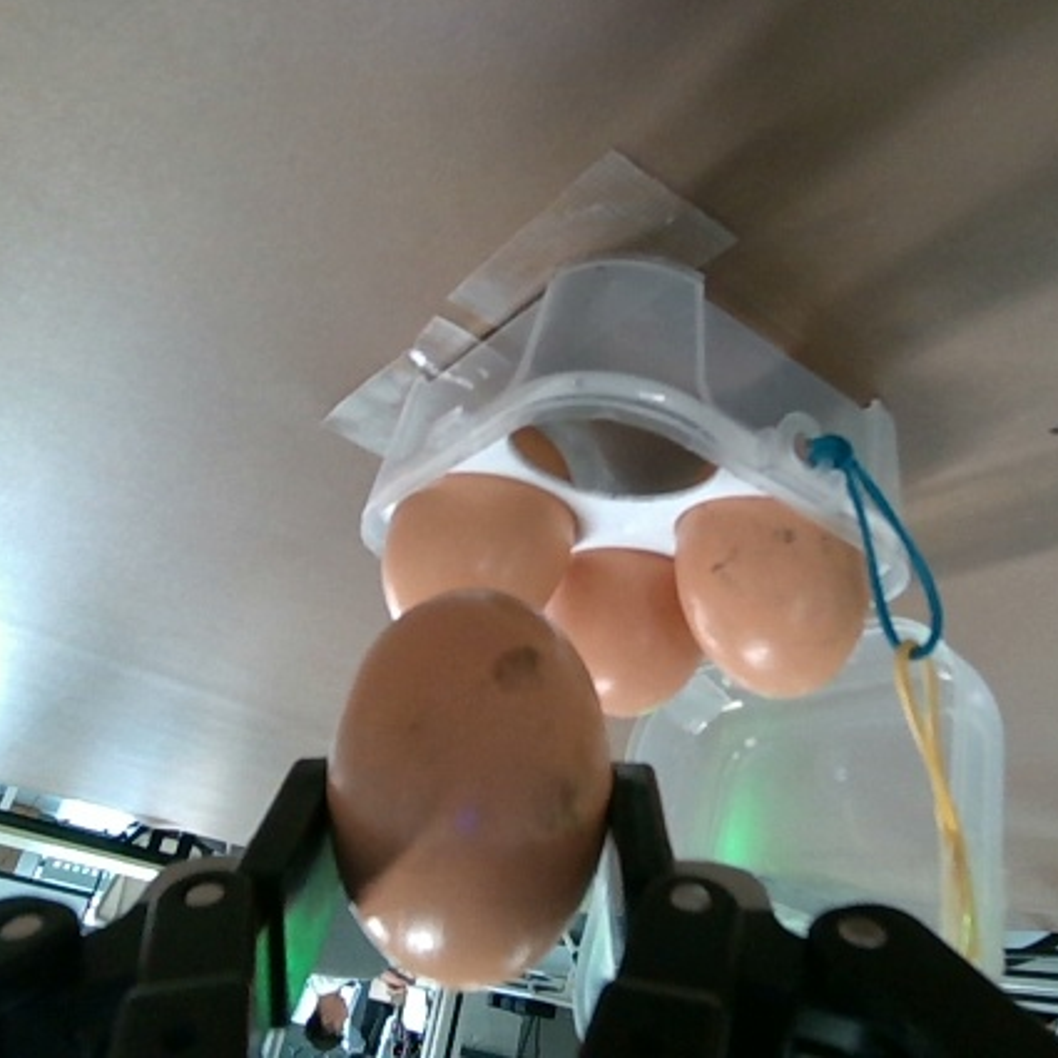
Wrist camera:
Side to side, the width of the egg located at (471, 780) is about 0.04 metres.
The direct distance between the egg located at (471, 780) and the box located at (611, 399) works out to 0.07 metres.
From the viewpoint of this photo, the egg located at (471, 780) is 0.13 metres away.
